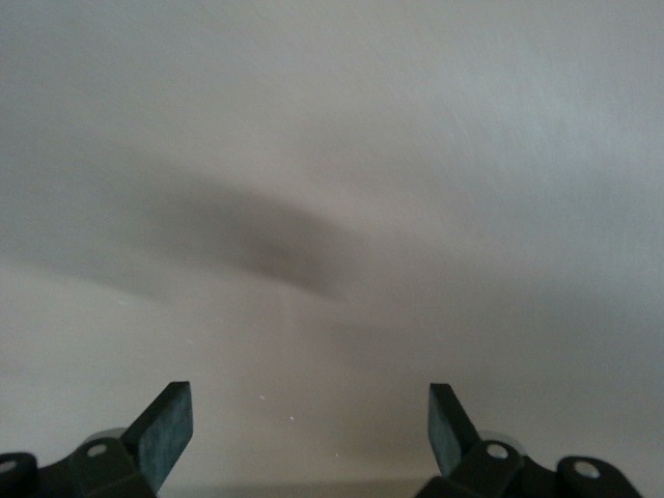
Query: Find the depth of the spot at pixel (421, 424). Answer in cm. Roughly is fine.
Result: 27 cm.
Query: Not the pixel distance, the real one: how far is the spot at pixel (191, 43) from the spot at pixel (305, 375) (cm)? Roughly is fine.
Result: 19 cm.
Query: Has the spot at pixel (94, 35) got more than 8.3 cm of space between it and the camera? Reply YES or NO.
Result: YES.
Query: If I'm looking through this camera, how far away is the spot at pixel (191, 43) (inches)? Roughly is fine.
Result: 7 in.
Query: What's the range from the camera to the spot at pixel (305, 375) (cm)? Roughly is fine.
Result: 25 cm.
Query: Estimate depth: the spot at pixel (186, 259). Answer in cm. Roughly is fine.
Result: 21 cm.
